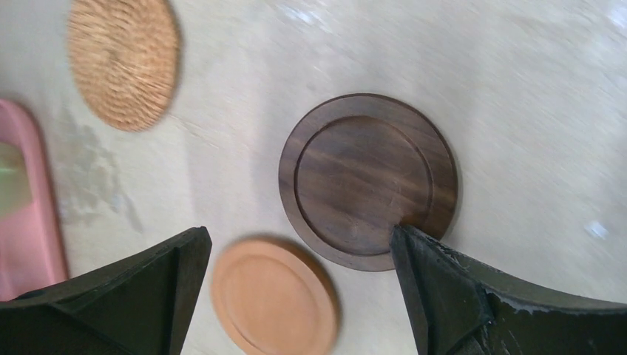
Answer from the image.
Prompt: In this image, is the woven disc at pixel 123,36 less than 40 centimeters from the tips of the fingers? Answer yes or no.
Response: yes

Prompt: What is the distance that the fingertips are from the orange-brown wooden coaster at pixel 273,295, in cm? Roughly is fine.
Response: 7 centimeters in a straight line.

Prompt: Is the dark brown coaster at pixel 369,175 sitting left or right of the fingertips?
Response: From what I can see, right.

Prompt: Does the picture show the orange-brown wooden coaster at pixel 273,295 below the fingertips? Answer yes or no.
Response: Yes.

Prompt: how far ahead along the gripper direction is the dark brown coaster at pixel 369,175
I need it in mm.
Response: 24 millimeters from the fingertips.

